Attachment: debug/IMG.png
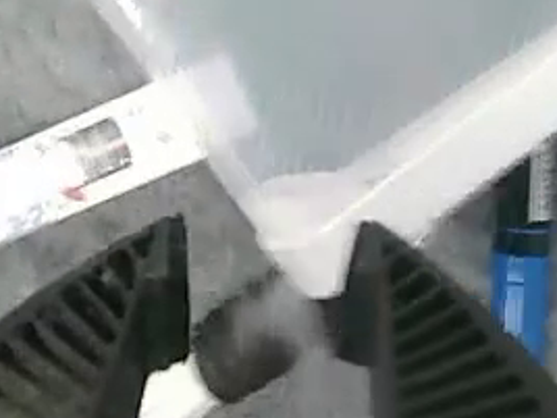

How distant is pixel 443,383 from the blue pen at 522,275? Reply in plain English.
Just about 8.1 centimeters.
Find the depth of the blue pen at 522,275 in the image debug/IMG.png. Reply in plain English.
Maybe 18.0 centimeters.
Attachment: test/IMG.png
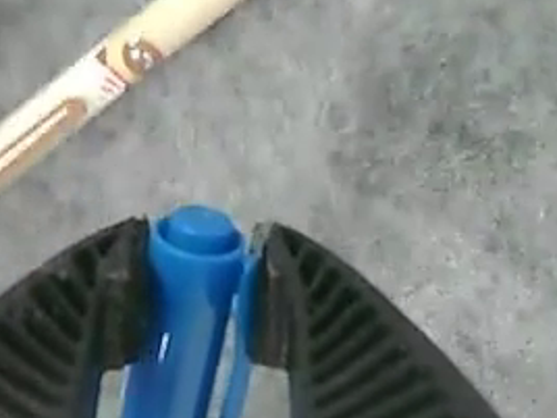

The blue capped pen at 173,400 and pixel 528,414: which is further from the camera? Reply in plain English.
Pixel 528,414, I'd say.
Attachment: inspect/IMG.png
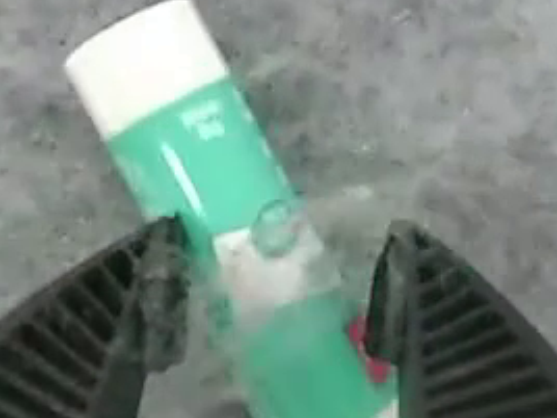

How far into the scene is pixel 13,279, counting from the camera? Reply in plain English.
Around 14.2 centimeters.
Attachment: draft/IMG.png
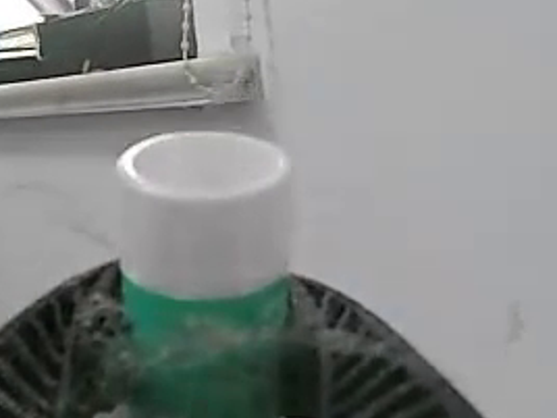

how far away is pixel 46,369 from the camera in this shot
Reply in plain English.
Estimated at 10.5 centimeters.
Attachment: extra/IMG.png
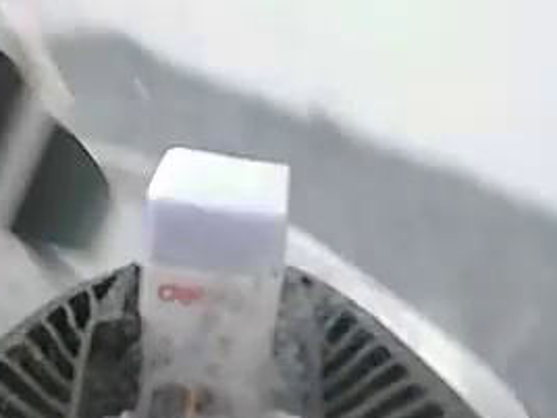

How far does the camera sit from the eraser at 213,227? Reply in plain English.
The eraser at 213,227 sits about 11.8 centimeters away.
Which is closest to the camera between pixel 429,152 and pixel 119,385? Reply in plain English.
Pixel 119,385, I think.
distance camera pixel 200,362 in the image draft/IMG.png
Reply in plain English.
Somewhere near 11.4 centimeters.
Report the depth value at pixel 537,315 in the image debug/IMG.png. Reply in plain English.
About 18.1 centimeters.
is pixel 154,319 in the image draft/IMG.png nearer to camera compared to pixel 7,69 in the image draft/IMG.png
yes
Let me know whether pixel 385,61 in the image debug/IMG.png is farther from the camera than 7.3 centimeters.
yes
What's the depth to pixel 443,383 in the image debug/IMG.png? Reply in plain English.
Looks like 10.4 centimeters.
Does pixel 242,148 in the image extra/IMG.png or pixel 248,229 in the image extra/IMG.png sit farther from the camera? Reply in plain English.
Pixel 242,148 in the image extra/IMG.png, it's more distant.
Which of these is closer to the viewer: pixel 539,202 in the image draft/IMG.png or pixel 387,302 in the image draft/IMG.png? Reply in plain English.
That would be pixel 539,202 in the image draft/IMG.png.
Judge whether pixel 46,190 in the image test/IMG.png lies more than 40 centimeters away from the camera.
no
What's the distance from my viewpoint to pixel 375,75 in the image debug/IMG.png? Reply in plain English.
It's 18.2 centimeters away.
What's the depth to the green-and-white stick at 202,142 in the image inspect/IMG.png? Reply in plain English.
Maybe 12.4 centimeters.
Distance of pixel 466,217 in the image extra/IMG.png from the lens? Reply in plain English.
It's roughly 56.7 centimeters from the lens.
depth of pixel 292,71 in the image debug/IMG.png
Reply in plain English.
Estimated at 18.4 centimeters.
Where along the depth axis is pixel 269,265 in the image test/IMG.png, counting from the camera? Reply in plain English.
12.5 centimeters, roughly.
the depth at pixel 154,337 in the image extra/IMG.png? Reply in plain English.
I'd say 12.3 centimeters.
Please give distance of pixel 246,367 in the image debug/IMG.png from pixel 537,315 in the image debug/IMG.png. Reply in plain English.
They're about 5.6 centimeters apart.
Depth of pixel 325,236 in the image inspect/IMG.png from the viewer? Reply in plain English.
Maybe 14.3 centimeters.
